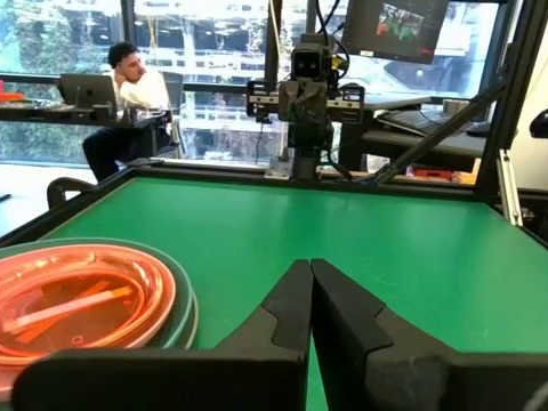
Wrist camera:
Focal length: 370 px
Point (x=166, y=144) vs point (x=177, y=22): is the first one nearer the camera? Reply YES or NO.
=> YES
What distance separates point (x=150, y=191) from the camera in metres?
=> 0.72 metres
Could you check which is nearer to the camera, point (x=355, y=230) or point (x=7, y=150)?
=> point (x=355, y=230)
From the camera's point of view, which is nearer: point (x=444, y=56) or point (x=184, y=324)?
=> point (x=184, y=324)
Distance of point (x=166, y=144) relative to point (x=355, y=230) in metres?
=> 2.24 metres
